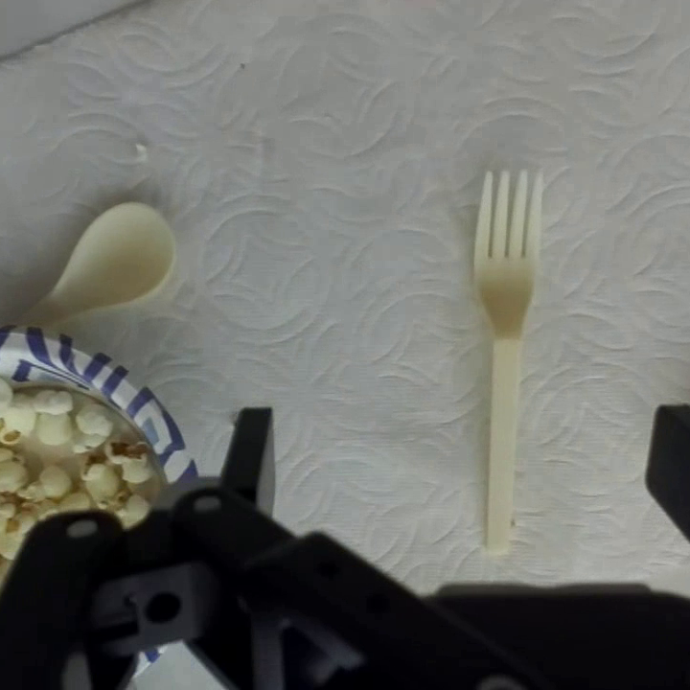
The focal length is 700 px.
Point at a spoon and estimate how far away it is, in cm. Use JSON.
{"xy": [122, 257], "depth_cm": 27.6}
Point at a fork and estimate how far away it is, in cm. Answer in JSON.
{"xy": [505, 241], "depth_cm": 26.6}
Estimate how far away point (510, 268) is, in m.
0.267
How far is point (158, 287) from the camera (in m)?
0.278
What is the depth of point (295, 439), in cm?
28.2
